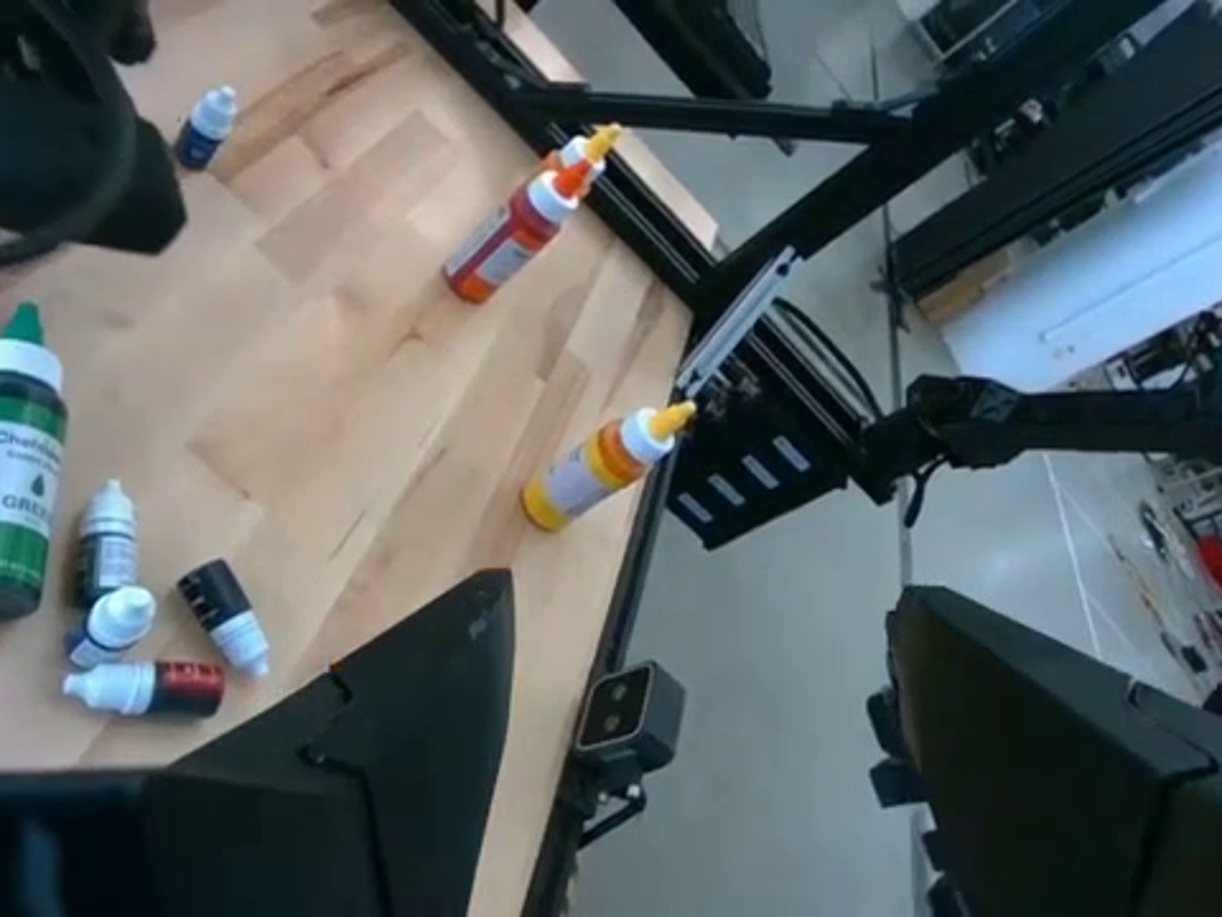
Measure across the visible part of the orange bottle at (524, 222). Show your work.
Physical size ≈ 11.3 cm
Edge pixels: (455, 292), (587, 161)
Size in pixels = √((587 - 455)² + (292 - 161)²) = 186 px
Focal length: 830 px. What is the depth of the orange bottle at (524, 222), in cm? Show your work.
Depth = focal length × physical size / size in pixels = 830 × 11.3 / 186 = 50.4 cm
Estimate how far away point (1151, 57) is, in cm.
325.4
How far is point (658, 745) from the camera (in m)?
0.389
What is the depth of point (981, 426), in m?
0.713
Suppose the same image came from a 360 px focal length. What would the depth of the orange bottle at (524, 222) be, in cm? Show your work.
Depth = focal length × physical size / size in pixels = 360 × 11.3 / 186 = 21.9 cm
